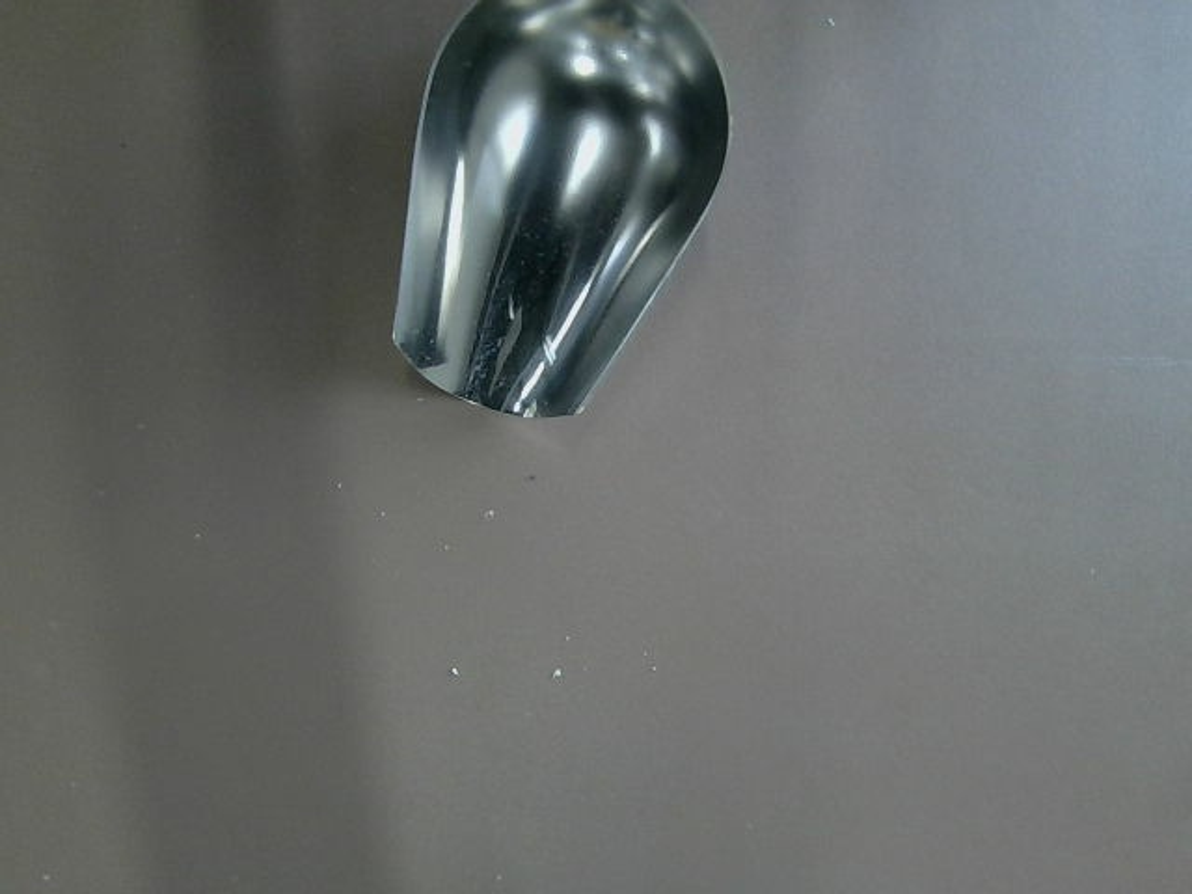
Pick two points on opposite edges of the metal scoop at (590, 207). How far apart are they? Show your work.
Actual span ≈ 9.4 cm
Opposite edges: (413, 185), (699, 221)
Span in pixels = sqrt((699 - 413)^2 + (221 - 185)^2) = 288 px
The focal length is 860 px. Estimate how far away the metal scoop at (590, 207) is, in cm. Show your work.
Distance from the camera = focal length * actual span / span in pixels = 860 * 9.4 / 288 = 28.1 cm
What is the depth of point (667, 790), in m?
0.34
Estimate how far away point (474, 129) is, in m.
0.28
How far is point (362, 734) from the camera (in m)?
0.33
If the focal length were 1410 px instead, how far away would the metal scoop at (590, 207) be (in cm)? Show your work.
Distance from the camera = focal length * actual span / span in pixels = 1410 * 9.4 / 288 = 46.0 cm
